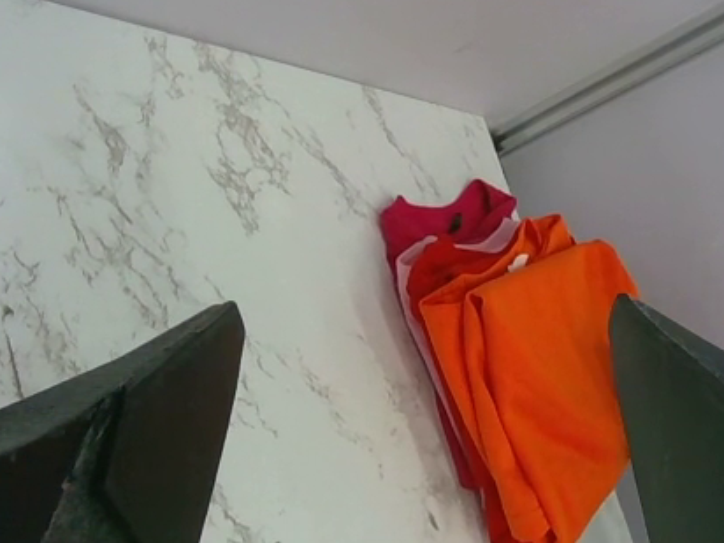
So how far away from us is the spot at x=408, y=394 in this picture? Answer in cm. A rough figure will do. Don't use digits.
Forty-nine centimetres

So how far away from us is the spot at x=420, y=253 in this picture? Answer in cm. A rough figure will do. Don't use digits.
Forty-eight centimetres

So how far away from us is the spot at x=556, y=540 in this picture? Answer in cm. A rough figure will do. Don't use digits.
Forty-five centimetres

